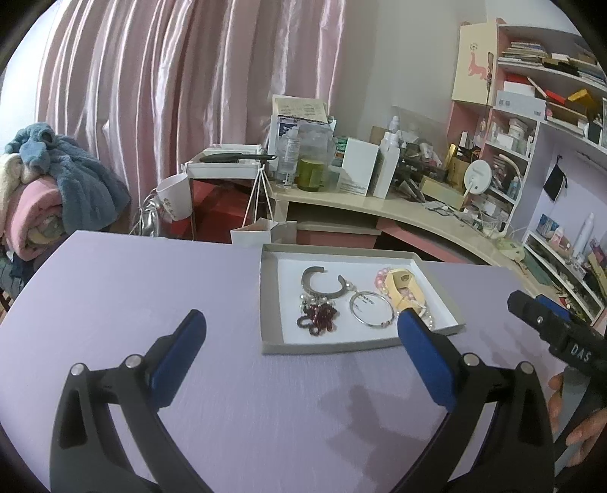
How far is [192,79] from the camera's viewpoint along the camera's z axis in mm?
676

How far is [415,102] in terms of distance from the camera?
0.898 meters

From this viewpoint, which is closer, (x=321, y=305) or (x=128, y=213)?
(x=321, y=305)

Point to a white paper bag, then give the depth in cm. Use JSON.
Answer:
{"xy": [257, 231], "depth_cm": 61.5}

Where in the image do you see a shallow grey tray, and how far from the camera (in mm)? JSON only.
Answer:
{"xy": [266, 299], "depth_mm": 306}

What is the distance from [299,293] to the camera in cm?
32.8

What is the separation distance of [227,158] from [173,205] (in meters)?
0.211

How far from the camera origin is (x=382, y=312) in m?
0.317

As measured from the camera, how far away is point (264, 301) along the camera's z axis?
0.300 metres

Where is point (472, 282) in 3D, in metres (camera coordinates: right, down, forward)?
(0.380, 0.078, 0.419)

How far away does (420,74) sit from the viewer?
81.4 centimetres

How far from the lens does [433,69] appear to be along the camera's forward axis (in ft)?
2.600

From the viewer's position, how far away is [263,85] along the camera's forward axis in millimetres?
790

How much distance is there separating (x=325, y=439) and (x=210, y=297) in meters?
0.226

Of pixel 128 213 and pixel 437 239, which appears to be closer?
pixel 437 239

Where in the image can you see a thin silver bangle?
(371,308)

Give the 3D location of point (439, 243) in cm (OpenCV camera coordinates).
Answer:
(47.7, -1.6, 71.3)

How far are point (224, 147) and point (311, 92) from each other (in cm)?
44.0

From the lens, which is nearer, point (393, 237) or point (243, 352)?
point (243, 352)

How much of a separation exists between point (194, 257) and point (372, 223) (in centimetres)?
64.2

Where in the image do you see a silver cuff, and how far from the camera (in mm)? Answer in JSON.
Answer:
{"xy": [321, 284], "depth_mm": 352}
